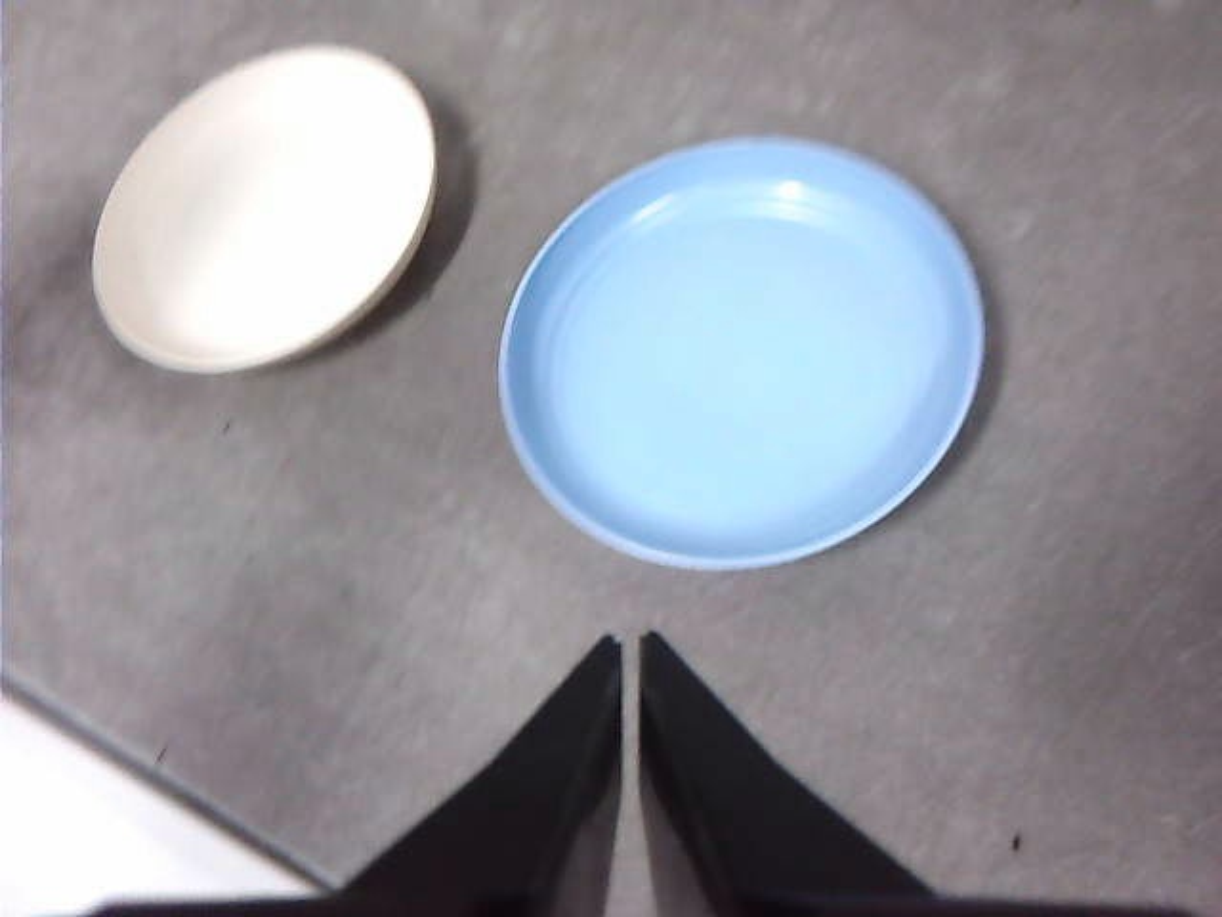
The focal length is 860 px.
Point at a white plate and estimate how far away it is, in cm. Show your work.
Location: (270, 209)
Edge pixels: (114, 334), (417, 91)
Size in pixels = √((417 - 114)² + (334 - 91)²) = 388 px
Real size ≈ 19.9 cm
Distance from the camera = focal length · real size / size in pixels = 860 · 19.9 / 388 = 44.1 cm
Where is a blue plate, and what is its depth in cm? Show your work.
Location: (745, 339)
Edge pixels: (501, 353), (982, 353)
Size in pixels = 982 - 501 = 481 px
Real size ≈ 20.0 cm
Distance from the camera = focal length · real size / size in pixels = 860 · 20.0 / 481 = 35.8 cm
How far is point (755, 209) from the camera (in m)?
0.40
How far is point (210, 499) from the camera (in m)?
0.42
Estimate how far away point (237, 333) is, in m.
0.44
